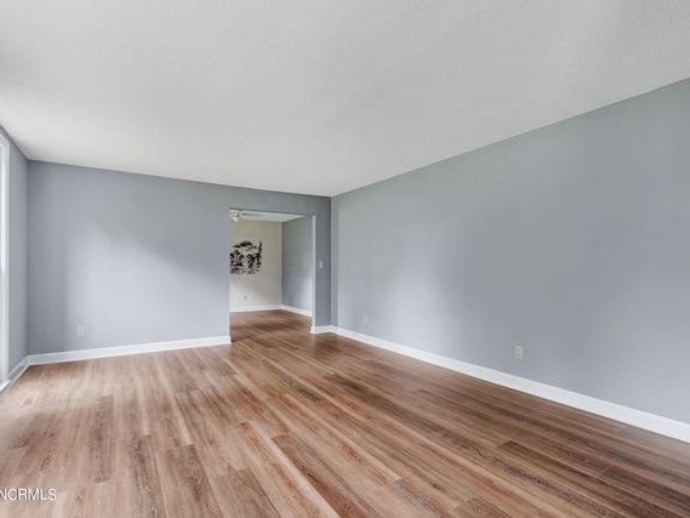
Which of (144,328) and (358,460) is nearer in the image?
(358,460)

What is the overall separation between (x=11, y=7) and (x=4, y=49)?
18.9 inches

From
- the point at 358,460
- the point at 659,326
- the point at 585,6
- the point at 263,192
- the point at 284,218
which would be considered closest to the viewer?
the point at 585,6

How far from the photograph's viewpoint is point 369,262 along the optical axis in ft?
18.1

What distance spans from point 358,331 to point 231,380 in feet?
8.20

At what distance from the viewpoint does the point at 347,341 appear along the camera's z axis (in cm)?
560

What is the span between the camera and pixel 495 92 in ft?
8.57

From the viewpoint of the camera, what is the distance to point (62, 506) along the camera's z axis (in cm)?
170

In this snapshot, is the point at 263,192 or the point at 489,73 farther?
the point at 263,192

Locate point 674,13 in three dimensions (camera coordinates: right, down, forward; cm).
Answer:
(168, -125, 183)

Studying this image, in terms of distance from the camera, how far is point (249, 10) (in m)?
1.74

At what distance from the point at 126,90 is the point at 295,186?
3.16 metres

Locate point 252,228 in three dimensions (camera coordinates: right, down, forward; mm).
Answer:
(-2496, -816, 9374)

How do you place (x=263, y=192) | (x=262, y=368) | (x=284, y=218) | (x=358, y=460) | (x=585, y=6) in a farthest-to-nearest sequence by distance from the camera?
(x=284, y=218), (x=263, y=192), (x=262, y=368), (x=358, y=460), (x=585, y=6)

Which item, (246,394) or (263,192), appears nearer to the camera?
(246,394)

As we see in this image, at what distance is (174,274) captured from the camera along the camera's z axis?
497cm

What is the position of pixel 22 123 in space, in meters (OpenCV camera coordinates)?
(-2.90, -1.22, 3.06)

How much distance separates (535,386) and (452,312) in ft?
3.66

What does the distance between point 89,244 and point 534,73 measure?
5.16 m

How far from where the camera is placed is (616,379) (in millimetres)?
2806

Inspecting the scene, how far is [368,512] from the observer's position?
1714mm

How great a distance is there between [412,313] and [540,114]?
2.68 metres

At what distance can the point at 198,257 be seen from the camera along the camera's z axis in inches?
203
